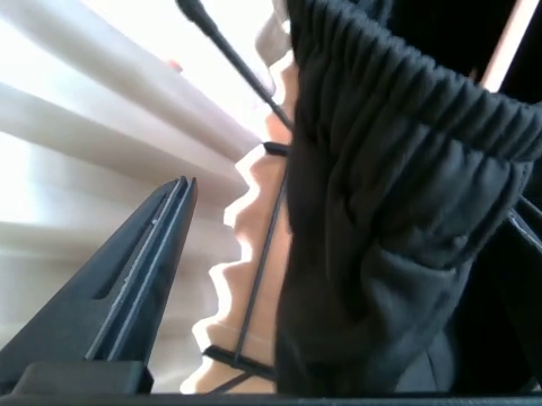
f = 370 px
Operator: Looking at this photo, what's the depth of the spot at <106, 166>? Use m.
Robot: 0.860 metres
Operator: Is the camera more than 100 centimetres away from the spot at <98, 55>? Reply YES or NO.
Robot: NO
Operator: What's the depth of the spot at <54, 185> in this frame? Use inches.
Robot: 29.0 inches
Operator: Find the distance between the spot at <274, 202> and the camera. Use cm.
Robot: 137.0 centimetres
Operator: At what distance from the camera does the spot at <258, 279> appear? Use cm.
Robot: 133.2 centimetres
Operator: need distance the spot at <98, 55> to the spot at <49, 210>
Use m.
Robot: 0.320 metres
